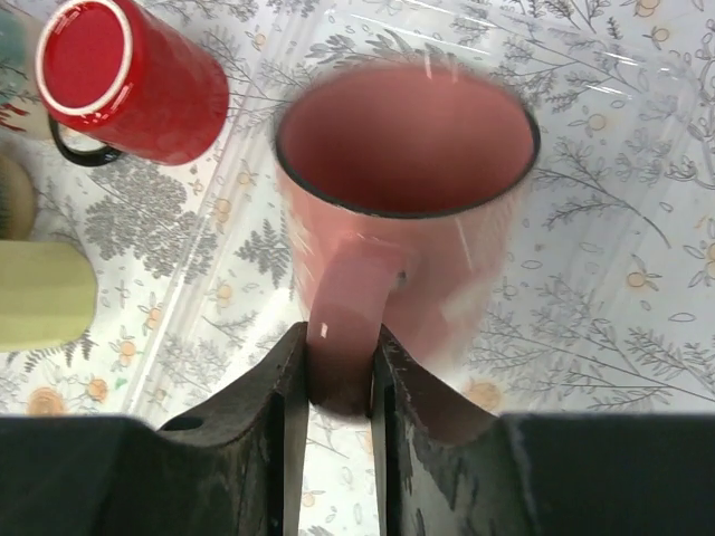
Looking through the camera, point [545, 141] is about 0.279 metres away.
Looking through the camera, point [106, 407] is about 0.361 metres away.
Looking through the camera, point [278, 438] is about 0.088 metres away.
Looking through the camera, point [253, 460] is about 0.066 metres away.
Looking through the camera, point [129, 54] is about 0.259 metres away.
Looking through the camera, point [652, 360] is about 0.261 metres away.
